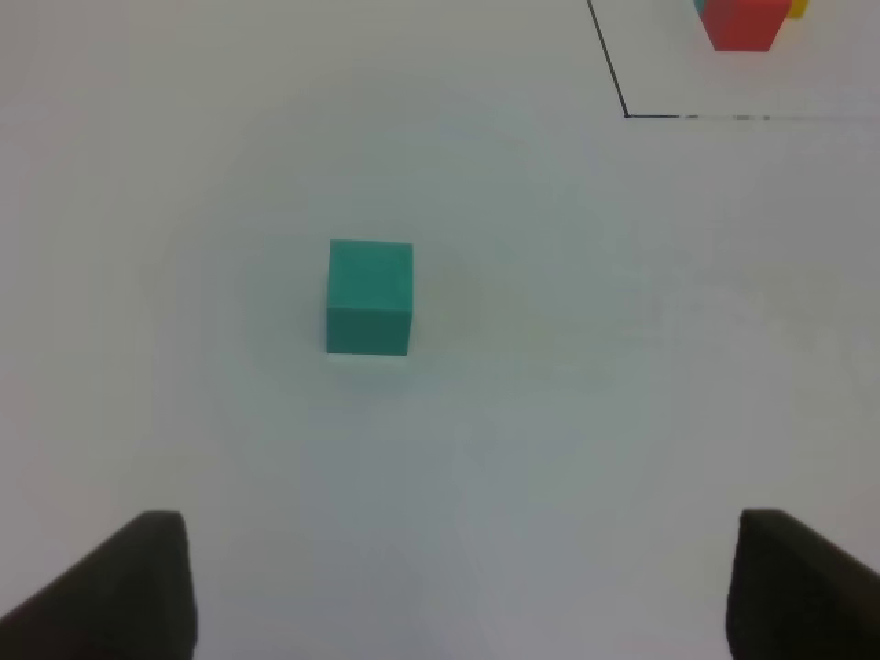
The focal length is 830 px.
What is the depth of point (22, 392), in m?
0.38
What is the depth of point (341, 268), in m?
0.37
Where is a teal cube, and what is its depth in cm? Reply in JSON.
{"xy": [371, 271], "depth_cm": 37.6}
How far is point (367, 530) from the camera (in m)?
0.35
